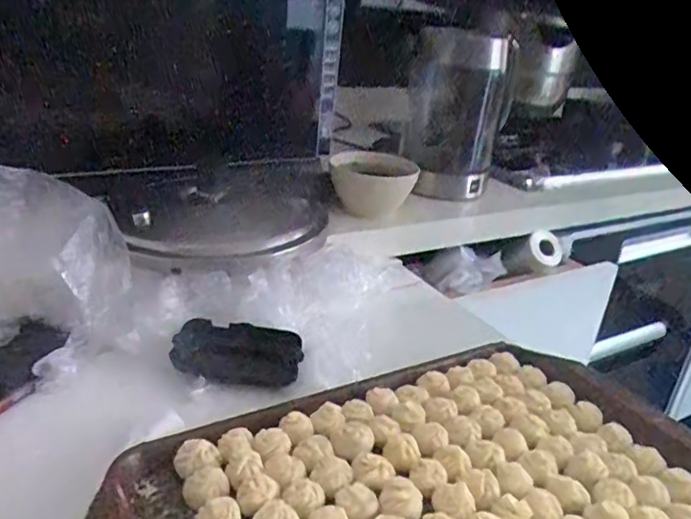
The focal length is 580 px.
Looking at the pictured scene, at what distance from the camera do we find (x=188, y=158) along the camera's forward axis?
72.6 centimetres

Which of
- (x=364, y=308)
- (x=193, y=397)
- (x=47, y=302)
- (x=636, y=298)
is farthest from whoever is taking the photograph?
(x=636, y=298)

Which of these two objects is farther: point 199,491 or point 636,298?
point 636,298

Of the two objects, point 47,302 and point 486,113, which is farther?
point 486,113

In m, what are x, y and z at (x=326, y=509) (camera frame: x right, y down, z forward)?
(-0.012, 0.155, 0.357)

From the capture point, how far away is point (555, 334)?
2.825 feet

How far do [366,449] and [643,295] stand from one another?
97.5cm

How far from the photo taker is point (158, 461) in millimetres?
395

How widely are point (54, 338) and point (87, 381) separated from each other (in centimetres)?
5.7

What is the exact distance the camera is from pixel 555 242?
0.827m

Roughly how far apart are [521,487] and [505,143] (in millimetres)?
780

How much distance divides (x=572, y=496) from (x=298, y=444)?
191 mm

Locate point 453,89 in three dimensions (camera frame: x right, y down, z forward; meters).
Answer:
(0.154, -0.244, 0.825)

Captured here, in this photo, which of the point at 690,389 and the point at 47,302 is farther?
the point at 690,389

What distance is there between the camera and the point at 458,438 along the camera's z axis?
43.1 cm

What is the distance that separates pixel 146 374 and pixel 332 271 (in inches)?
7.58

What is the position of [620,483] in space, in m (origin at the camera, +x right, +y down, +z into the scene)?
(0.191, 0.155, 0.399)

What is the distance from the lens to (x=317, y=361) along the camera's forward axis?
501 mm

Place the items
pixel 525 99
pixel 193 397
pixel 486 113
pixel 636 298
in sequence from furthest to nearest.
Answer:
1. pixel 636 298
2. pixel 525 99
3. pixel 486 113
4. pixel 193 397

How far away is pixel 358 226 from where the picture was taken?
666 mm

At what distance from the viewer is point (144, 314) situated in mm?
502

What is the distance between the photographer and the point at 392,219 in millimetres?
710

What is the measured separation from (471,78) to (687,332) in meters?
0.960
